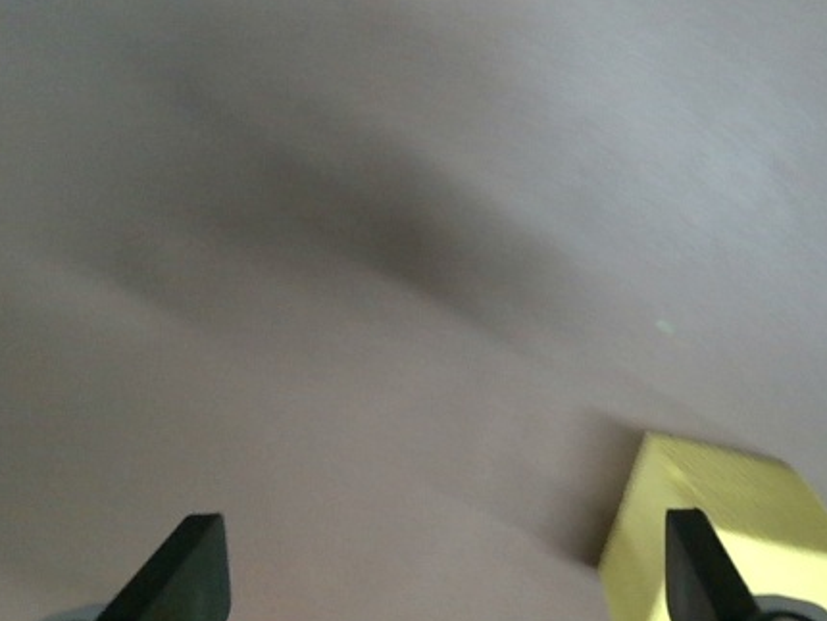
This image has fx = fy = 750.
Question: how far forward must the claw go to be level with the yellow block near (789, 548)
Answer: 5.4 centimetres forward.

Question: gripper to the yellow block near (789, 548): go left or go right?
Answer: It's right for the yellow block near (789, 548).

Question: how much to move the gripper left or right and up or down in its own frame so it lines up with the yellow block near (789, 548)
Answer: The gripper should go 9.9 centimetres right and 3.7 centimetres down.

